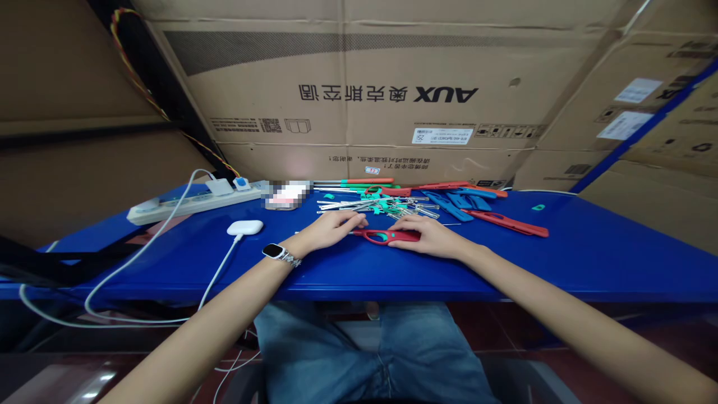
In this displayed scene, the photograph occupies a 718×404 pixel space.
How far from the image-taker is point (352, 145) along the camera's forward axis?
48.3cm

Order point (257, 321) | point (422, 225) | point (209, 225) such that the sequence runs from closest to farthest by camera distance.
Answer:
point (422, 225) → point (257, 321) → point (209, 225)

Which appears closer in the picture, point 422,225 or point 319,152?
point 422,225

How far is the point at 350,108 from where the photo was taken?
414 mm

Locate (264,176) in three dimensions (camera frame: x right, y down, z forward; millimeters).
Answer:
(-313, -106, 559)

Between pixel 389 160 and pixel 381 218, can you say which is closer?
pixel 381 218

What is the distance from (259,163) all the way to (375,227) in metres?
0.416

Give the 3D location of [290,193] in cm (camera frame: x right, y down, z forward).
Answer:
(-20.9, -3.3, 50.5)

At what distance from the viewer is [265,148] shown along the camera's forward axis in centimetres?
48.8

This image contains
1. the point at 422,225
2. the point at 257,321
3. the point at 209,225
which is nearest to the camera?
the point at 422,225

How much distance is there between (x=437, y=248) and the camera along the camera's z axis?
0.965 feet

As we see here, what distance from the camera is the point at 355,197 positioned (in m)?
0.505

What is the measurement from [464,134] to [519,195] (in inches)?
12.96

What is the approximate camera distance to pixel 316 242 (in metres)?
0.277

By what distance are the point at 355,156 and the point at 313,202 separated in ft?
0.681

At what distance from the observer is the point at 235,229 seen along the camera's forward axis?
35.7 centimetres

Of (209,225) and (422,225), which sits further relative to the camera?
(209,225)

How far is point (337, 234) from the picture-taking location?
0.965 feet

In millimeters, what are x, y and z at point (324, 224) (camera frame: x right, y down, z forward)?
(-66, 48, 291)

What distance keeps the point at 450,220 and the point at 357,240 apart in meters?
0.234

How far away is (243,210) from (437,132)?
59.3 cm

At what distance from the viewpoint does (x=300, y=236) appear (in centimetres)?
28.2

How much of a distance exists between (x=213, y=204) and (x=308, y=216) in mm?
231
